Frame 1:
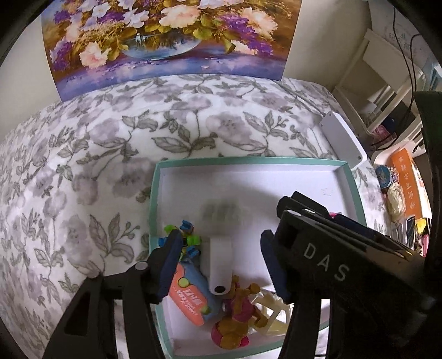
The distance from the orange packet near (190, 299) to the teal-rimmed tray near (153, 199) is 11cm.
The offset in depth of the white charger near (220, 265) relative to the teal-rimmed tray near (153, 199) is -4cm.
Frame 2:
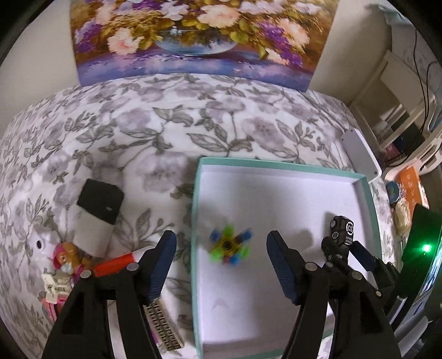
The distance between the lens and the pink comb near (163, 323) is 12cm.
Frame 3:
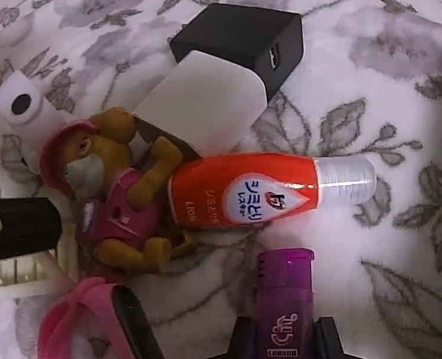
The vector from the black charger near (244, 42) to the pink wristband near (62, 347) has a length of 14cm.
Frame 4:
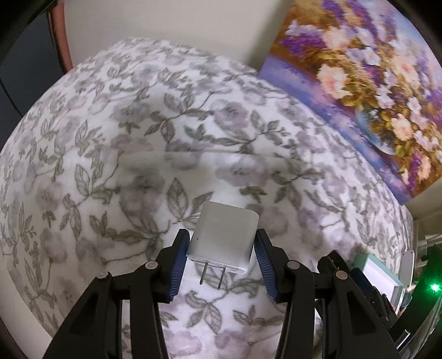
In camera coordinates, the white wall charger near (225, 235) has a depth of 11cm.
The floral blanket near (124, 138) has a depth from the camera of 21cm.
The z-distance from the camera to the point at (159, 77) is 27cm.
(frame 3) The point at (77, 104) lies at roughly 19cm from the camera.
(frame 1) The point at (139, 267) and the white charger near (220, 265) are 8cm apart.
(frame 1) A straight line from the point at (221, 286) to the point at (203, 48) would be 40cm long.
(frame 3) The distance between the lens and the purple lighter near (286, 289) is 11cm.
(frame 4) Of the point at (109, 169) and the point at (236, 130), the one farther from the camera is the point at (236, 130).
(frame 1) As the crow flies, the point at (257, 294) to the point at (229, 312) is 3cm.
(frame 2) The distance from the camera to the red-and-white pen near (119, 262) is 14cm.
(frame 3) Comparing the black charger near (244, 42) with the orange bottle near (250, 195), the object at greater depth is the black charger.
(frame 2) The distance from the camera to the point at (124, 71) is 27cm.
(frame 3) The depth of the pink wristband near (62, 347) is 11cm.
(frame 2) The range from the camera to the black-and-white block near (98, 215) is 15cm.
